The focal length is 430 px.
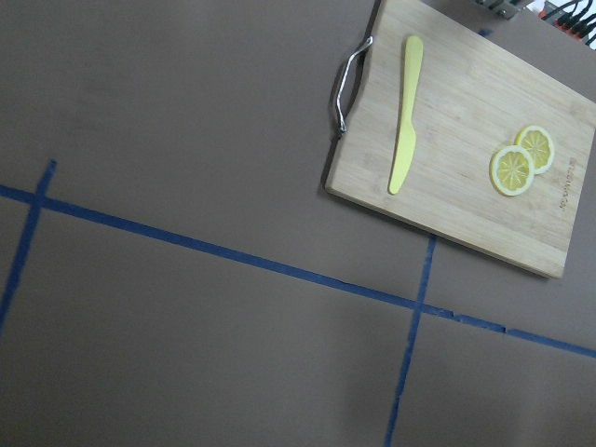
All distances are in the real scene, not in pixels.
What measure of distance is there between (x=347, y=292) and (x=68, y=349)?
0.275 meters

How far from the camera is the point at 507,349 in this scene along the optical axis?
532 mm

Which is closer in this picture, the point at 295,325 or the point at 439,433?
the point at 295,325

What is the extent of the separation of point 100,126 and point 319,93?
8.72 inches

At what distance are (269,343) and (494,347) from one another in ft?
0.929

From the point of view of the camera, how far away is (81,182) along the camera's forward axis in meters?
0.392

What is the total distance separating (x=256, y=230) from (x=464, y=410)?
1.074ft

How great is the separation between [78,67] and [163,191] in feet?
0.437

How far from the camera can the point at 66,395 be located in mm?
385

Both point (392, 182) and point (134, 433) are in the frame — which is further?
point (392, 182)

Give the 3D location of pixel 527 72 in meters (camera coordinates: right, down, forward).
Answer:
(0.283, -0.190, 0.533)

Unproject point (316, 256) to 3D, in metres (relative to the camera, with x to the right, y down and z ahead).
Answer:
(0.019, 0.032, 0.459)

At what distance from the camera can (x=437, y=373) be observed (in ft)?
1.643

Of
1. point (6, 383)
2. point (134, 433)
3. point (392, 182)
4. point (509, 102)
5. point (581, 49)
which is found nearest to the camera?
point (6, 383)

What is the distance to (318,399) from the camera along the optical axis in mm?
457

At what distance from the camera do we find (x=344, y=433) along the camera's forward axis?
464mm

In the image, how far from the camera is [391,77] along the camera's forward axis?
1.556 ft

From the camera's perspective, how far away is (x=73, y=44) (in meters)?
0.391

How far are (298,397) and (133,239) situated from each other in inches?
9.06

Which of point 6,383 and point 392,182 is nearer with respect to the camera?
point 6,383

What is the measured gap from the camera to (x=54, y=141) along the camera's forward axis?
38.6 centimetres

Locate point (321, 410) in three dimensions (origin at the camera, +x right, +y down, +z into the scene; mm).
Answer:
(25, 194, 457)

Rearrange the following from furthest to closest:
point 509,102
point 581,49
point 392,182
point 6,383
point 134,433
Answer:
1. point 581,49
2. point 509,102
3. point 392,182
4. point 134,433
5. point 6,383
